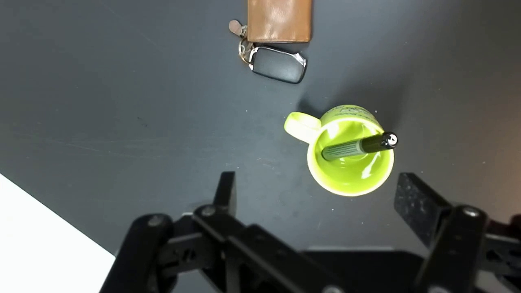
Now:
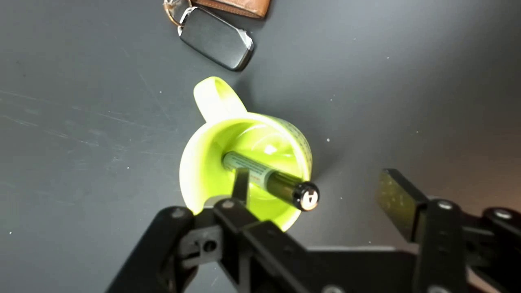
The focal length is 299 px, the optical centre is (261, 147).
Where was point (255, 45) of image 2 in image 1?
[307, 60]
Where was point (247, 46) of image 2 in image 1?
[302, 64]
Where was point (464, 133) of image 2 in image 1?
[475, 81]
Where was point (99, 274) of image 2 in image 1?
hidden
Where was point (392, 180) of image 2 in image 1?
on the gripper
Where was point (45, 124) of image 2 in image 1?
[171, 153]
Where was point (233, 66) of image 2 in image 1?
[295, 80]
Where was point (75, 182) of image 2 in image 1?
[203, 186]
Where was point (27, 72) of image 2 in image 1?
[147, 122]
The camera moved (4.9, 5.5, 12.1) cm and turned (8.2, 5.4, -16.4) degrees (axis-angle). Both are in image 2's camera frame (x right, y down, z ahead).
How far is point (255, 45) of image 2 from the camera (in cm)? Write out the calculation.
In image 1: (307, 60)
Lens distortion: small
With the camera's turn undone = (307, 60) rotated by (-8.2, -5.4, 16.4) degrees = (294, 117)
Disparity in y = 117 - 45 = 72 px
Pixels from centre = 117 - 147 = -30 px
Depth = (focal length × move down - pixels from centre × move ahead) / disparity = (299 × 5.5 - (-30) × 12.1) / 72 = (1644.5 - (-363)) / 72 = 2007.5 / 72 = 27.9 cm
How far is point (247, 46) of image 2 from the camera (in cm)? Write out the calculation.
In image 1: (302, 64)
Lens distortion: small
With the camera's turn undone = (302, 64) rotated by (-8.2, -5.4, 16.4) degrees = (288, 119)
Disparity in y = 119 - 46 = 73 px
Pixels from centre = 119 - 147 = -28 px
Depth = (focal length × move down - pixels from centre × move ahead) / disparity = (299 × 5.5 - (-28) × 12.1) / 73 = (1644.5 - (-338.8)) / 73 = 1983.3 / 73 = 27.2 cm
